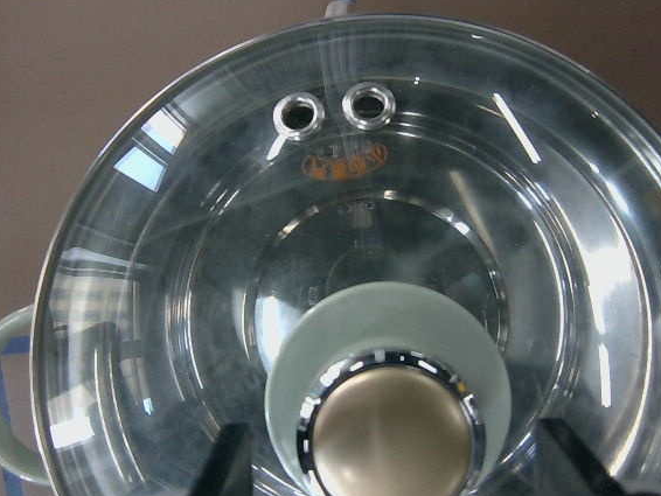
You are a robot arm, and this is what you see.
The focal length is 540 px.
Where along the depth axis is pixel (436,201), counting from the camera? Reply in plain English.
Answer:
The camera is 263 mm from pixel (436,201).
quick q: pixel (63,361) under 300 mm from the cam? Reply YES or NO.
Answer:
YES
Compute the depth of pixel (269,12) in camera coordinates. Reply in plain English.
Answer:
Pixel (269,12) sits about 308 mm away.
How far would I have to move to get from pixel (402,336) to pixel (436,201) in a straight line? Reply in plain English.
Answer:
Around 135 mm, point to point.
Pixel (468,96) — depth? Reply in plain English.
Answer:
188 mm.
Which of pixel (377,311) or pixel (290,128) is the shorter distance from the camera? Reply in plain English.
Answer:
Going with pixel (377,311).
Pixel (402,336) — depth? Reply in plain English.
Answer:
Around 140 mm.
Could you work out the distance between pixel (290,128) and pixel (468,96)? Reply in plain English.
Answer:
They're about 70 mm apart.
